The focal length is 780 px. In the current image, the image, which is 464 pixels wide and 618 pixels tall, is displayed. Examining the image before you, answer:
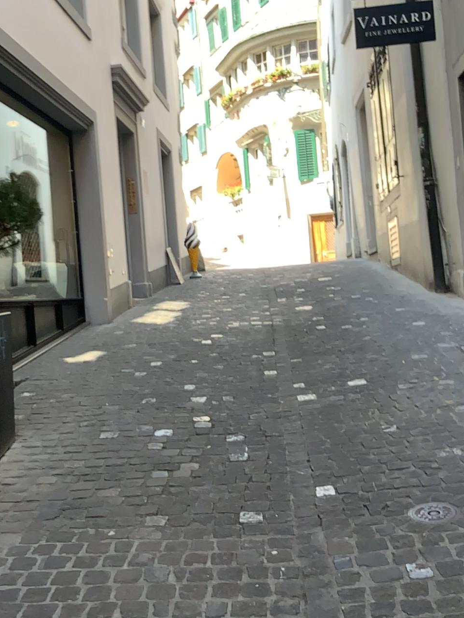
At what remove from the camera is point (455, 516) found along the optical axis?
2.91m

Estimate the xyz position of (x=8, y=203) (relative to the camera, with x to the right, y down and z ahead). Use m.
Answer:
(-1.13, -0.53, 3.89)

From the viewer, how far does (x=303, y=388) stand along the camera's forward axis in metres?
4.91

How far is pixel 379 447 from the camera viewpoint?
3.76m

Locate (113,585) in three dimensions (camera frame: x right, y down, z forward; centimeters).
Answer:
(-39, 91, 261)

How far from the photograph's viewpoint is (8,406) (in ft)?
13.4

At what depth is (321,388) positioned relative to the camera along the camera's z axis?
16.0 feet

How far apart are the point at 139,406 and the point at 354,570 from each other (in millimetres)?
2362

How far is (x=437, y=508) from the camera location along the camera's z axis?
2.99m

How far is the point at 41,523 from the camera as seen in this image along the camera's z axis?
3143 millimetres

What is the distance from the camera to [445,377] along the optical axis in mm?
4787

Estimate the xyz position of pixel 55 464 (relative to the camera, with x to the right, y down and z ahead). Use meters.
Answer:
(-0.86, 0.76, 3.82)

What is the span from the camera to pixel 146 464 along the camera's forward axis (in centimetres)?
376

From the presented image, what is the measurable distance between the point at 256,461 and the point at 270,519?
66cm
